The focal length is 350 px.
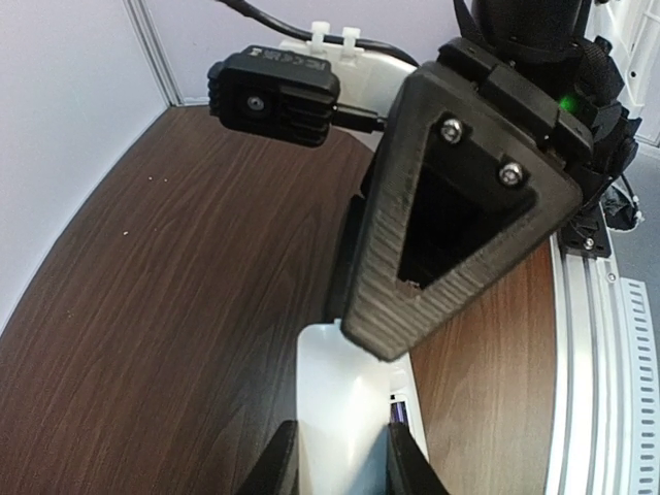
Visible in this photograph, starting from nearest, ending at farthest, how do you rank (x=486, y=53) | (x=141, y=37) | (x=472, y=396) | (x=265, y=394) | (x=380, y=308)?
1. (x=380, y=308)
2. (x=486, y=53)
3. (x=472, y=396)
4. (x=265, y=394)
5. (x=141, y=37)

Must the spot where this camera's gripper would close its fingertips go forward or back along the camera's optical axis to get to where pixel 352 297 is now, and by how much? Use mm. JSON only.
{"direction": "back", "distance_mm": 17}

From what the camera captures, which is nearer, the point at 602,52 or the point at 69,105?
the point at 602,52

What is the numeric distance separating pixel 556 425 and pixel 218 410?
300 millimetres

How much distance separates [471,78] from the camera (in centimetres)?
9.8

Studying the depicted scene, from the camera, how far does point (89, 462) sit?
248 millimetres

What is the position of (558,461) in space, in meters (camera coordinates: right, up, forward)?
(0.185, -0.172, 0.218)

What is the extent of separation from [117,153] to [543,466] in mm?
802

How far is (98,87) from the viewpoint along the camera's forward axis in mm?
487

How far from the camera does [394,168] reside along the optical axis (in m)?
0.083

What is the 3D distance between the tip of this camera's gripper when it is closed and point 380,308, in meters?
0.046

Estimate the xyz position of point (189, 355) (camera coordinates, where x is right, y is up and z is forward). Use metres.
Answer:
(-0.148, -0.096, 0.313)

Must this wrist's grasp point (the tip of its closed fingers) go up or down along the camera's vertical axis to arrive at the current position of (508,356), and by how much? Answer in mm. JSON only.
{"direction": "down", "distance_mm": 36}

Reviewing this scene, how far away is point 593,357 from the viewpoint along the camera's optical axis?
0.263 meters

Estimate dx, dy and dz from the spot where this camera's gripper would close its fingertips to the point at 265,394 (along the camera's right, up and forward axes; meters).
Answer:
(-0.066, -0.067, 0.193)

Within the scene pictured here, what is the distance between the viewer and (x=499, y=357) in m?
0.282

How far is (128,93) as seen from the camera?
56.0 cm

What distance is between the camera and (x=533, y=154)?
0.085 metres

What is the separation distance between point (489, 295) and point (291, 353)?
198 millimetres

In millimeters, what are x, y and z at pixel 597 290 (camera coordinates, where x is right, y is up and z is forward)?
(279, -35, 302)

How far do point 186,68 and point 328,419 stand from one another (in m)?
0.769

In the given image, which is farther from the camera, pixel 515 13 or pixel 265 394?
pixel 265 394

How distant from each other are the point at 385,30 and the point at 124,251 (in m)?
0.510

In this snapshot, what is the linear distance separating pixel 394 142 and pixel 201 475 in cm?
30.1

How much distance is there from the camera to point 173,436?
0.267 m

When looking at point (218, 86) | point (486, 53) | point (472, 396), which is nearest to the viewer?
point (486, 53)

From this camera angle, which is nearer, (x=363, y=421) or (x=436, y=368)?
(x=363, y=421)
